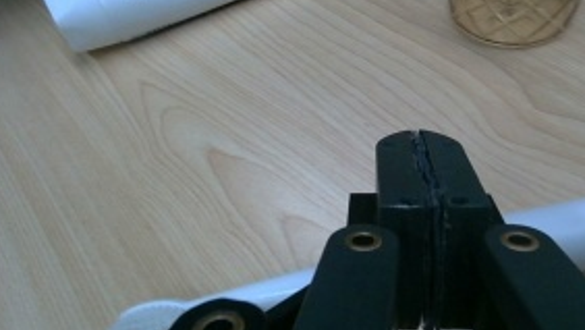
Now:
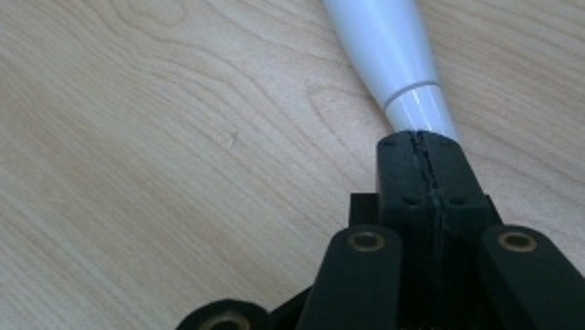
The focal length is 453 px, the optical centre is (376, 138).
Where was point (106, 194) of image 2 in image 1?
out of view
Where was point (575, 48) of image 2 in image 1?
out of view
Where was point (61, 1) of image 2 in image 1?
[250, 244]
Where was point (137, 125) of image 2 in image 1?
out of view
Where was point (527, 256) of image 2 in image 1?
on the gripper
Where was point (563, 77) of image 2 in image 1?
out of view
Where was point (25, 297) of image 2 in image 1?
out of view
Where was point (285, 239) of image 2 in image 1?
out of view
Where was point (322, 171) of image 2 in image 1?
out of view
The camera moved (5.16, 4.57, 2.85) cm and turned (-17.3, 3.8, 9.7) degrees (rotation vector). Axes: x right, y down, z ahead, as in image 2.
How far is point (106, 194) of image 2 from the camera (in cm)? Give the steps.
Match in image 1: out of view, so can't triangulate
Depth ~ 13.4 cm
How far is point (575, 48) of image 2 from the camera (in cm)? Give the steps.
Match in image 1: out of view, so can't triangulate
Depth ~ 13.2 cm
